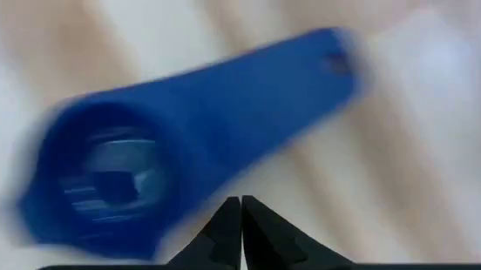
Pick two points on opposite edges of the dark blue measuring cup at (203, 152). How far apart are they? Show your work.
Real span ≈ 11.5 cm
Opposite edges: (15, 206), (317, 120)
Apparent span = √((317 - 15)² + (206 - 120)²) = 314 px
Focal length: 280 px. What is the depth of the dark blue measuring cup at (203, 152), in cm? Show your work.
Depth = focal length · real span / apparent span = 280 · 11.5 / 314 = 10.3 cm
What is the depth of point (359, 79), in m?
0.11
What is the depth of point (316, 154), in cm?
11.2
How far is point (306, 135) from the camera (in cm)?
11.1
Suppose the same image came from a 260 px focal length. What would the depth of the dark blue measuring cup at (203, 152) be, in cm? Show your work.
Depth = focal length · real span / apparent span = 260 · 11.5 / 314 = 9.5 cm
